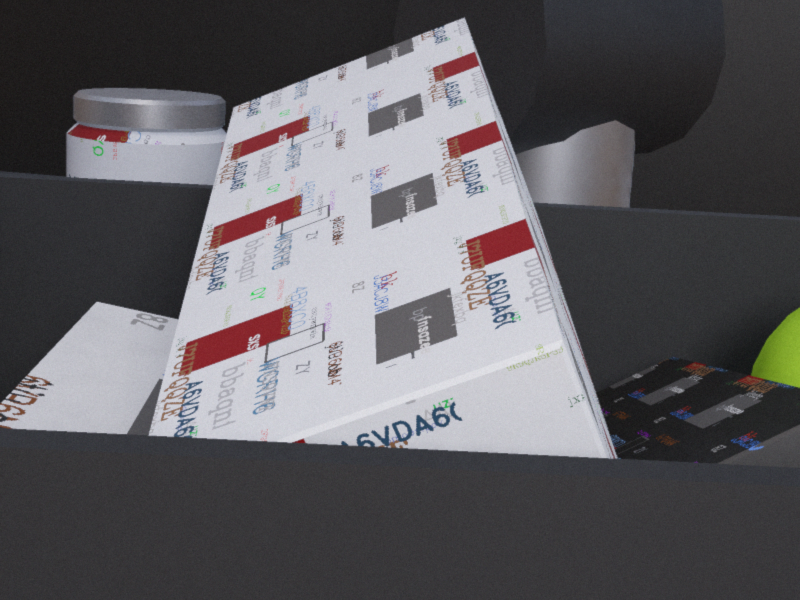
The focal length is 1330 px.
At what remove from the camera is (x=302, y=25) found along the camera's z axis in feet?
3.928

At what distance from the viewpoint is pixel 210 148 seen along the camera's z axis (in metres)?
0.637

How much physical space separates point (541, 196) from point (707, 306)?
16.8 cm

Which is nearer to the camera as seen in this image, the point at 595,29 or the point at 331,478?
the point at 331,478

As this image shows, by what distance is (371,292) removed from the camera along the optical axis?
238 millimetres

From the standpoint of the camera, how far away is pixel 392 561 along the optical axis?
18.7 cm

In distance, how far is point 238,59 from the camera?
121.3 cm

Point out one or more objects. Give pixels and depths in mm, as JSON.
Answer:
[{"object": "box", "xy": [379, 274], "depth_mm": 244}]

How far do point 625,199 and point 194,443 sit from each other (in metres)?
0.452

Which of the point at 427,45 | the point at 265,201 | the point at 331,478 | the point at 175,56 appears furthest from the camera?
the point at 175,56

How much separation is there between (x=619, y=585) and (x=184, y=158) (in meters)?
0.471

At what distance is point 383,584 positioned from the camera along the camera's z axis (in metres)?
0.188

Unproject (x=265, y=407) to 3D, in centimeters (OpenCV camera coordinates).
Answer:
(-2.2, 1.7, 21.5)

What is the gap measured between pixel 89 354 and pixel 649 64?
0.340m

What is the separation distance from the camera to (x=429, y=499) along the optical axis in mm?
185

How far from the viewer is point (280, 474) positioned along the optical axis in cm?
18.4

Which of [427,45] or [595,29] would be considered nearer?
[427,45]

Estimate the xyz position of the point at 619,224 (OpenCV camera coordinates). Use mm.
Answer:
(71, -25, 433)
